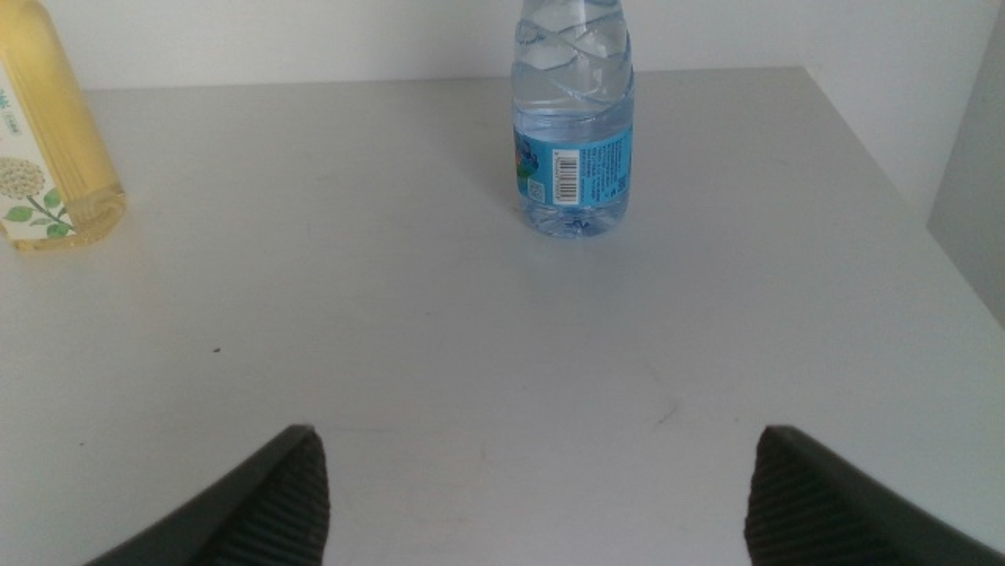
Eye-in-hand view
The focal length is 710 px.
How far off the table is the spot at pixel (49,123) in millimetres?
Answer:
75
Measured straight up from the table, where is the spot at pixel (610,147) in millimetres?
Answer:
58
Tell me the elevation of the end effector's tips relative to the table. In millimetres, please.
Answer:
127
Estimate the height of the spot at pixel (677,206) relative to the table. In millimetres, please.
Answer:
0
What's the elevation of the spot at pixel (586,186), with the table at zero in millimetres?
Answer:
37
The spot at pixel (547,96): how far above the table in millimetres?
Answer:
85
